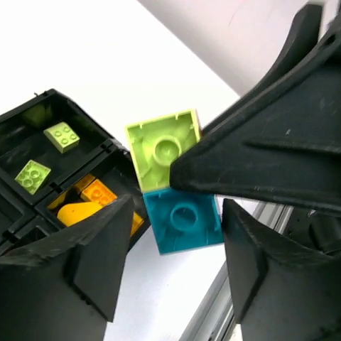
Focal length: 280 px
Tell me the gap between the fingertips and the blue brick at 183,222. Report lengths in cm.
2.1 centimetres

